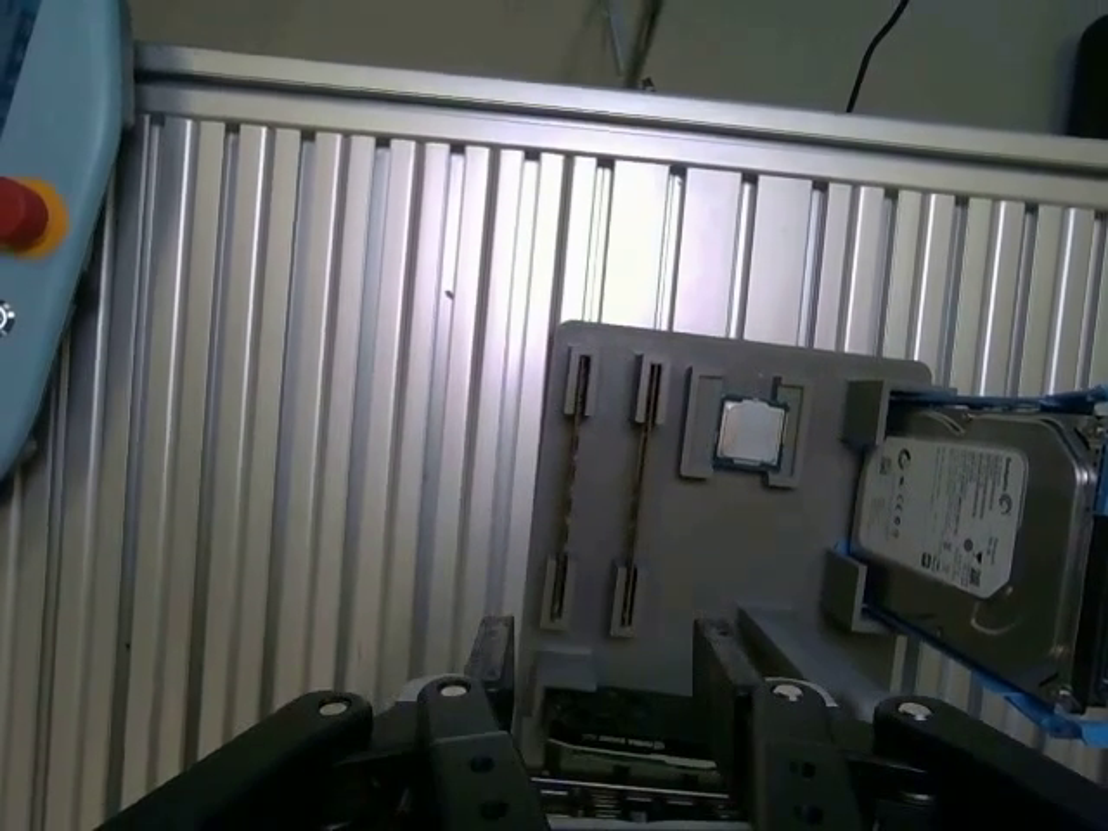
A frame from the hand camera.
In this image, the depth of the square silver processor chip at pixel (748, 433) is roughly thirty-five centimetres.
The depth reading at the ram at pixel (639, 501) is thirty-six centimetres.
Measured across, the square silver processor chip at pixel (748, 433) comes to three centimetres.
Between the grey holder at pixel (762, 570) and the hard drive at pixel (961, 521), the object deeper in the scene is the grey holder.
